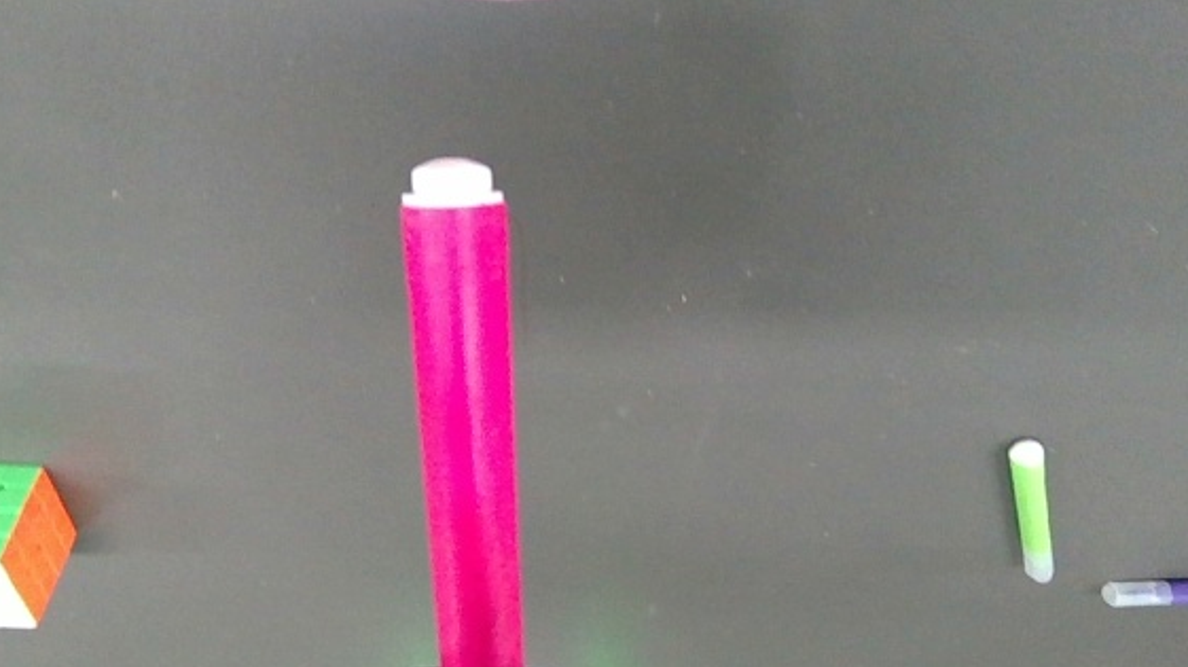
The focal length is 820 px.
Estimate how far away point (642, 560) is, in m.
0.494
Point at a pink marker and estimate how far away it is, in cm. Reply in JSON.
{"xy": [454, 212], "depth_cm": 11.4}
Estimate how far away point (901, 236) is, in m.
0.329
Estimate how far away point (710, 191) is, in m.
0.313
